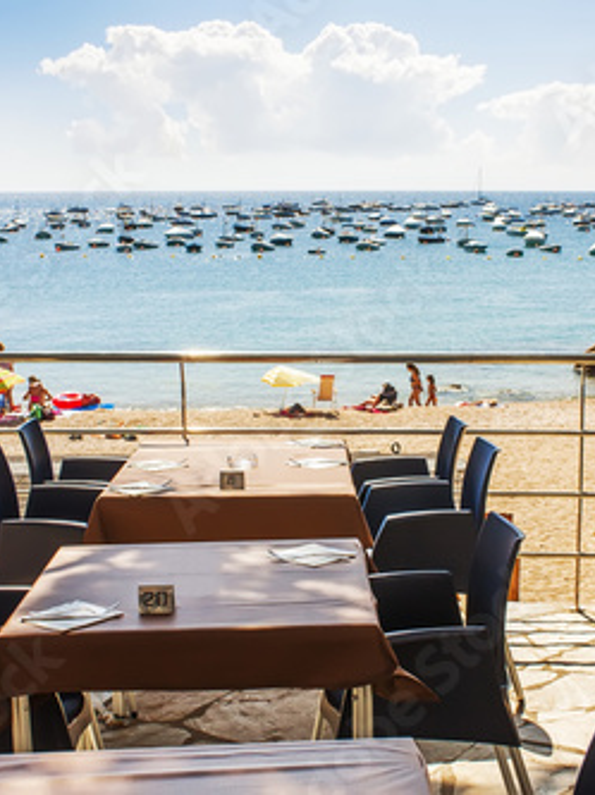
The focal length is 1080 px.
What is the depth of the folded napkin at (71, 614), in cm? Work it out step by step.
Edges: (23, 623), (113, 605)
True size: about 26.0 cm
Size in the image = sqrt((113 - 23)^2 + (623 - 605)^2) = 92 px
Distance = focal length * true size / size in the image = 1080 * 26.0 / 92 = 305.2 cm
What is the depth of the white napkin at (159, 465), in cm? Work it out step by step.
Edges: (132, 465), (188, 465)
True size: about 26.3 cm
Size in the image = 188 - 132 = 56 px
Distance = focal length * true size / size in the image = 1080 * 26.3 / 56 = 507.2 cm
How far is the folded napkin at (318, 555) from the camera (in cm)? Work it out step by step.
Edges: (269, 554), (356, 554)
True size: about 29.6 cm
Size in the image = 356 - 269 = 87 px
Distance = focal length * true size / size in the image = 1080 * 29.6 / 87 = 367.4 cm
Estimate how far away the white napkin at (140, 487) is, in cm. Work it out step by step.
Edges: (109, 489), (171, 487)
True size: about 26.3 cm
Size in the image = sqrt((171 - 109)^2 + (489 - 487)^2) = 62 px
Distance = focal length * true size / size in the image = 1080 * 26.3 / 62 = 458.1 cm
